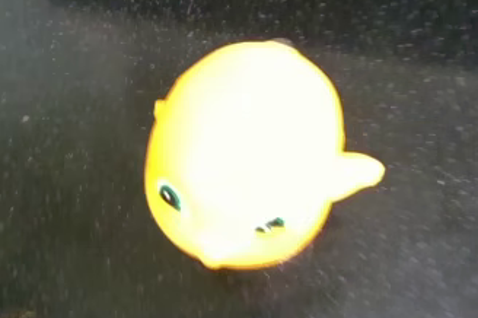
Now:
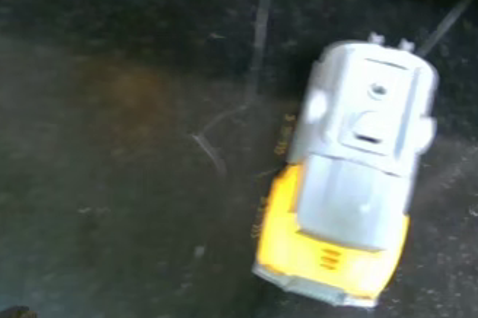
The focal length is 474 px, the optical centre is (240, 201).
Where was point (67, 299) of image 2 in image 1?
[446, 262]
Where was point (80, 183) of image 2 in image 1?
[433, 156]
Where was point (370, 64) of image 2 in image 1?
out of view
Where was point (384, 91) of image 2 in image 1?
out of view
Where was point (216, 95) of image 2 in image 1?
out of view
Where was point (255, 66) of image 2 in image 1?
out of view
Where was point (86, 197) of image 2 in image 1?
[441, 169]
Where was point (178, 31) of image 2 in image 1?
out of view
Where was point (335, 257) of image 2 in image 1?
out of view
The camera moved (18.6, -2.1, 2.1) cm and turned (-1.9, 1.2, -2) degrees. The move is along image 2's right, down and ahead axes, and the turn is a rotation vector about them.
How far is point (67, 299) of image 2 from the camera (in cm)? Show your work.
In image 1: (446, 262)
Lens distortion: small
Without the rotation = (446, 262) rotated by (1.9, -1.2, 2) degrees = (432, 253)
Shift in x = 432 - 67 = 365 px
Pixels from centre = 432 - 240 = 192 px
Depth = (focal length * move right - pixels from centre * move ahead) / shift = (474 * 18.6 - 192 * 2.1) / 365 = (8816.4 - 403.2) / 365 = 8413.2 / 365 = 23.0 cm
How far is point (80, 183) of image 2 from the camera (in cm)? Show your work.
In image 1: (433, 156)
Lens distortion: small
Without the rotation = (433, 156) rotated by (1.9, -1.2, 2) degrees = (424, 147)
Shift in x = 424 - 80 = 344 px
Pixels from centre = 424 - 240 = 184 px
Depth = (focal length * move right - pixels from centre * move ahead) / shift = (474 * 18.6 - 184 * 2.1) / 344 = (8816.4 - 386.4) / 344 = 8430 / 344 = 24.5 cm
